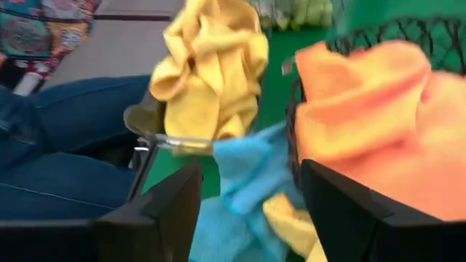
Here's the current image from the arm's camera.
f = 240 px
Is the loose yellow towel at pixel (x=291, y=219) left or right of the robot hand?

right

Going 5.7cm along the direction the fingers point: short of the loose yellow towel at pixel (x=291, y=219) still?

yes

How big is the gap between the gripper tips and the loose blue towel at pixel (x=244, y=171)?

0.143m

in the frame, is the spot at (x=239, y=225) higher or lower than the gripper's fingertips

lower

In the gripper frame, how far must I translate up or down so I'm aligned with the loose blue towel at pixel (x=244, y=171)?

0.071m down

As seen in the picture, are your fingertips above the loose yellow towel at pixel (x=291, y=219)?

yes

